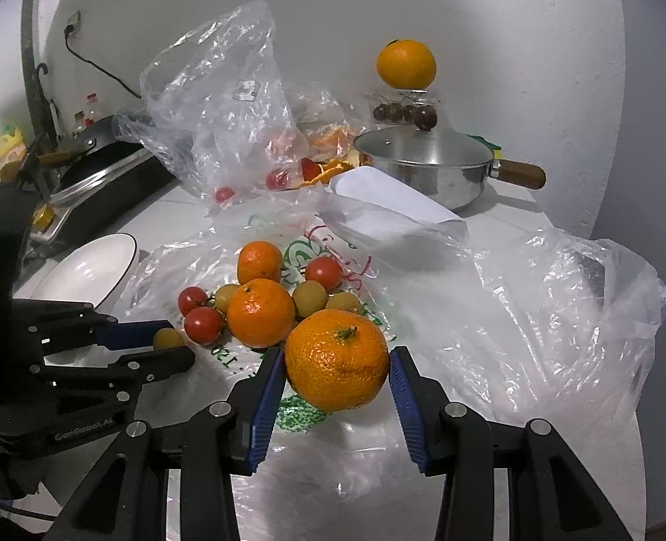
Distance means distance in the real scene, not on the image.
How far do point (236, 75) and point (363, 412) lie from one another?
39.0 centimetres

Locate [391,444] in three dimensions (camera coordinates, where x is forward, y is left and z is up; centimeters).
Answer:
(12.7, -2.9, -8.7)

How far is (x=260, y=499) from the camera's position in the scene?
108 mm

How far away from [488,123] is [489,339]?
529mm

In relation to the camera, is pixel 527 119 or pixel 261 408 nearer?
pixel 261 408

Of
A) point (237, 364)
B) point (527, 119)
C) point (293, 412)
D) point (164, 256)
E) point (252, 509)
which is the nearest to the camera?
point (252, 509)

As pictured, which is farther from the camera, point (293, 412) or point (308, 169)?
point (308, 169)

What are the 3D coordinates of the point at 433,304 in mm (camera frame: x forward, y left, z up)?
(158, -57, -19)

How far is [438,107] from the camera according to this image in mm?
382

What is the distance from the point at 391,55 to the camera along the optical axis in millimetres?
356

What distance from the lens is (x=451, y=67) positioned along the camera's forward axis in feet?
1.40

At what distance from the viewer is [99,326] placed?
0.15 m

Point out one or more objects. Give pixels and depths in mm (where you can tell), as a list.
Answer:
- stove [98, 179]: 345 mm
- glass jar [399, 110]

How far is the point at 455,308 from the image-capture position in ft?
0.48

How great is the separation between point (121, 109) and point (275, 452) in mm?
952

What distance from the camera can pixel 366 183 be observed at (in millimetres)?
194

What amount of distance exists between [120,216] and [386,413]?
0.51 m

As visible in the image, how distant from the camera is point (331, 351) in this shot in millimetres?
106
